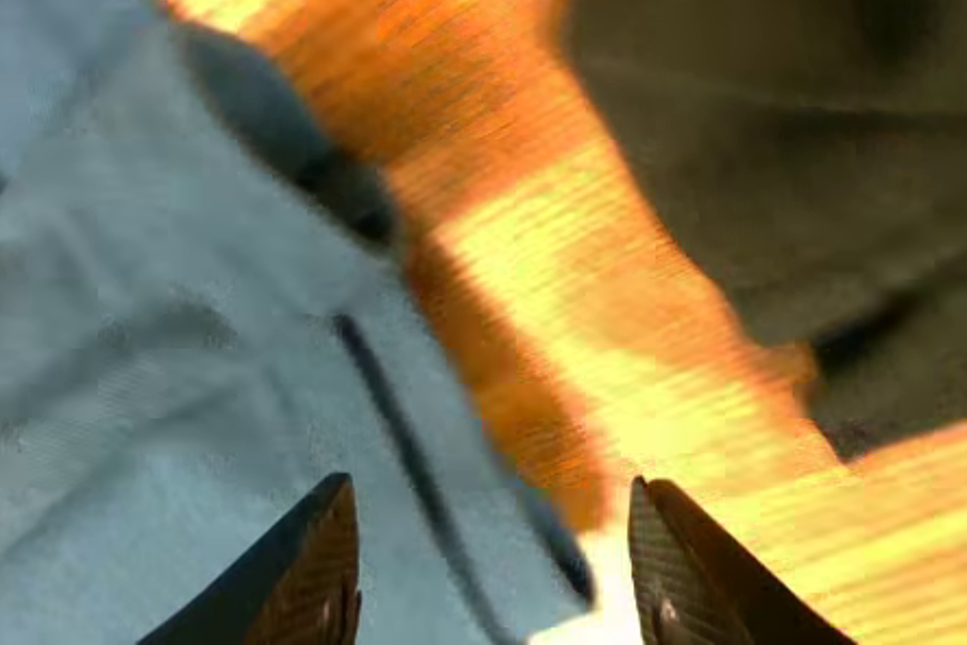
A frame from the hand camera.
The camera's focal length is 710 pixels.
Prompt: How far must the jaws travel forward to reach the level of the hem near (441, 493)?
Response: The hem near (441, 493) is 4 cm ahead.

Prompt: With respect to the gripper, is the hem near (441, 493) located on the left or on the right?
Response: My answer: left.

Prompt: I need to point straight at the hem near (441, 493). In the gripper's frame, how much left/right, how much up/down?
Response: Shift 1 cm left and 3 cm down.

